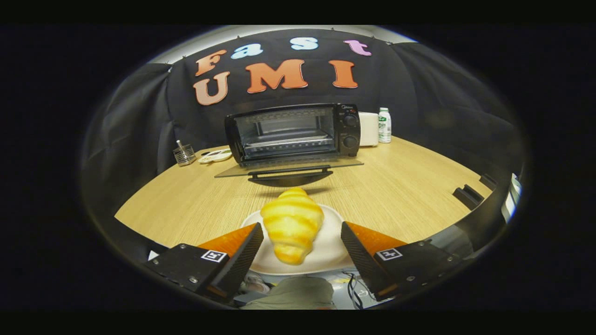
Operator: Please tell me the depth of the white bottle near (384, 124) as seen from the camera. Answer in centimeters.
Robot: 49.7 cm.
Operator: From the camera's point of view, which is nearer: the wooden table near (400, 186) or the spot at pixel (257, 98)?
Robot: The wooden table near (400, 186).
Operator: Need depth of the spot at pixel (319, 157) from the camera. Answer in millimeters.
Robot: 416 mm.
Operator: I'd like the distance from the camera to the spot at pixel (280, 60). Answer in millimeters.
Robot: 687 mm.
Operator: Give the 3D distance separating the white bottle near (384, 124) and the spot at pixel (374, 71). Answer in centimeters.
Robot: 61.8 cm.
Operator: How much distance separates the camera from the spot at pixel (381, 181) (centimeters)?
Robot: 29.9 cm.
